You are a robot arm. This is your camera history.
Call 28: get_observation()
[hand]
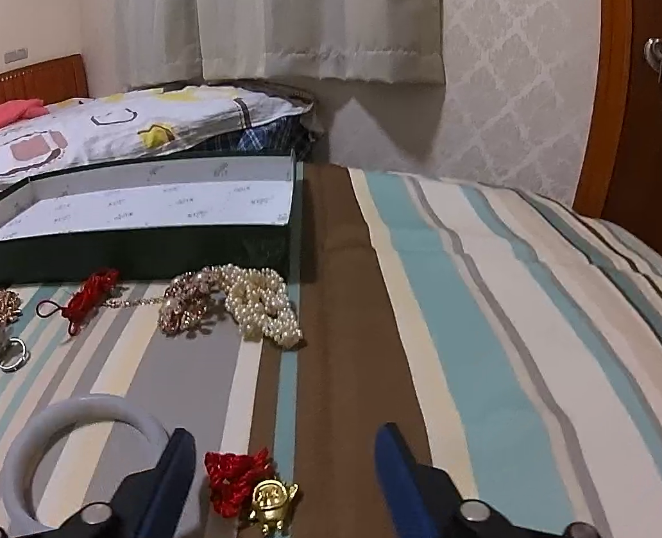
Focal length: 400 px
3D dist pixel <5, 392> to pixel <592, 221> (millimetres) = 619
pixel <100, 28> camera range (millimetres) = 1859
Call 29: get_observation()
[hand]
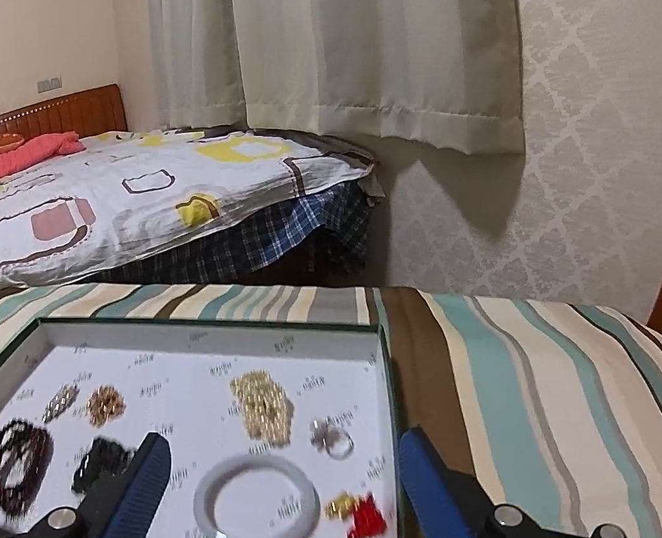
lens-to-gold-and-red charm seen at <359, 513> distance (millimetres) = 183
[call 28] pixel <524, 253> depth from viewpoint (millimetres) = 305
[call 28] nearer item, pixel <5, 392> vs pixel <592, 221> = pixel <5, 392>
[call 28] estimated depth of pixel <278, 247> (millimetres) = 224
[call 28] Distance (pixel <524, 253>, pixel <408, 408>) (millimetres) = 216
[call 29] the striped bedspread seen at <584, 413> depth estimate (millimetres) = 257
